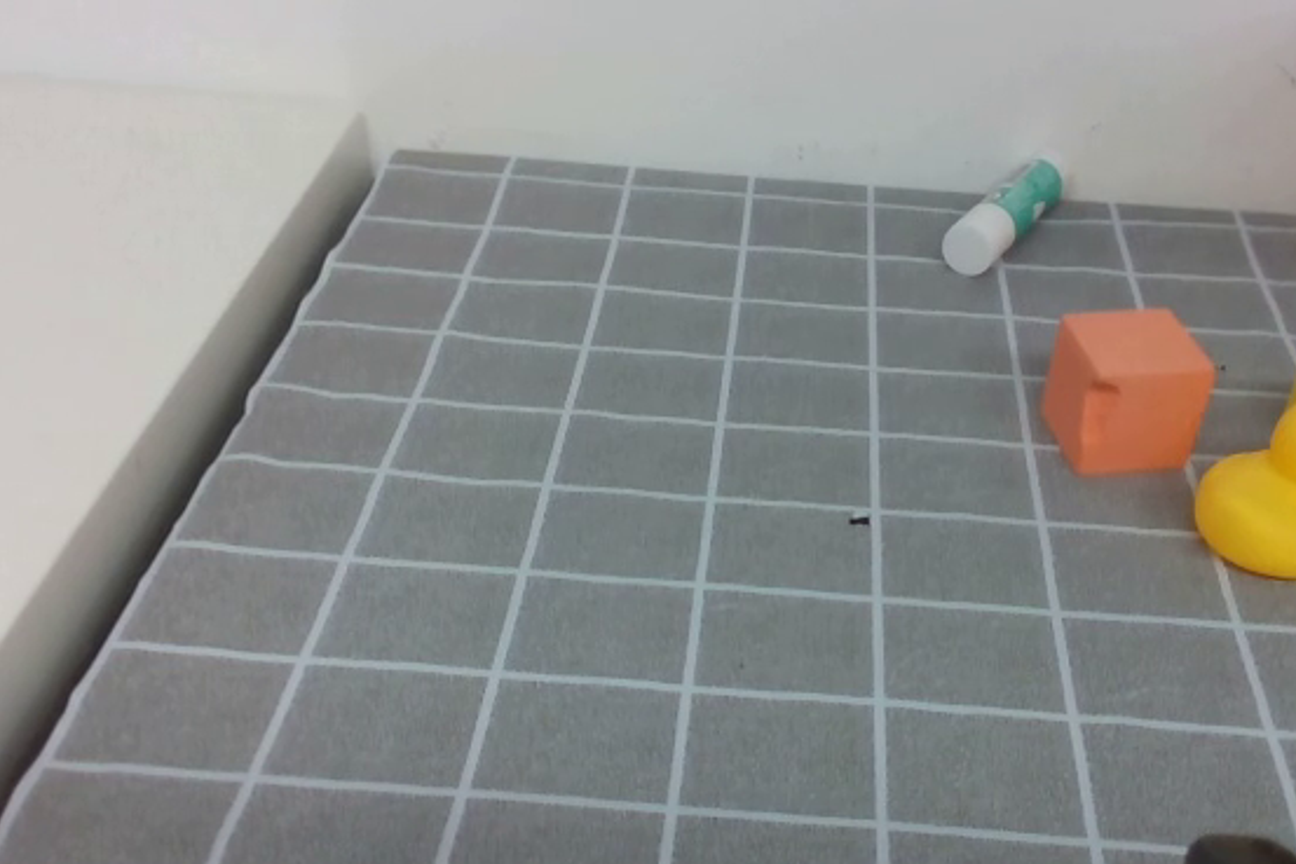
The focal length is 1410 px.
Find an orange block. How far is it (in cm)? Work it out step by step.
Location: (1128, 375)
Opposite edges: (1046, 392), (1210, 392)
Size in pixels = 1210 − 1046 = 164 px
Actual size ≈ 5.1 cm
Depth = focal length × actual size / size in pixels = 1410 × 5.1 / 164 = 43.8 cm
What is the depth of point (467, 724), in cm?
35.5
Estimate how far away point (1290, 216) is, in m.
0.585
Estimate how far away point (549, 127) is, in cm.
59.3
